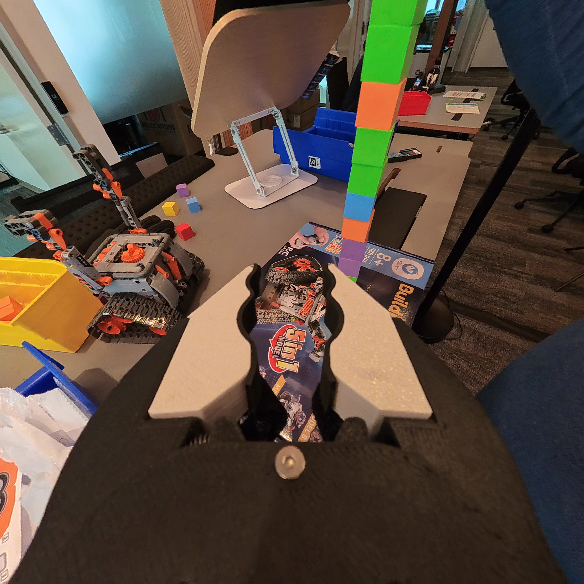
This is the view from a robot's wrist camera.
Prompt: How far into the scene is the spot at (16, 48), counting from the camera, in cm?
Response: 128 cm

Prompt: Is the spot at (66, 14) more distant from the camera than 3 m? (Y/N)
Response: N

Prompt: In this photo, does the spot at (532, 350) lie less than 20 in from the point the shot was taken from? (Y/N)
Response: Y

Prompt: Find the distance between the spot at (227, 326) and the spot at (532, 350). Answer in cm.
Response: 34 cm

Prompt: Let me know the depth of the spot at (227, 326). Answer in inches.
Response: 3 in

